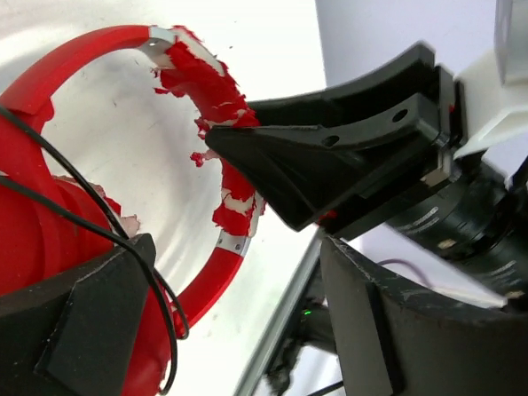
Measure the gap from the fingertips to the headphones near (24,218). [mm] Number only. It may not be in the frame, in which case answer "N/A".
Answer:
79
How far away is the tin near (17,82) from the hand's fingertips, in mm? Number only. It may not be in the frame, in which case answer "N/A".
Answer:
N/A
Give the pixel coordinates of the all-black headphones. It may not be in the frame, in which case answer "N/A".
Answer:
N/A
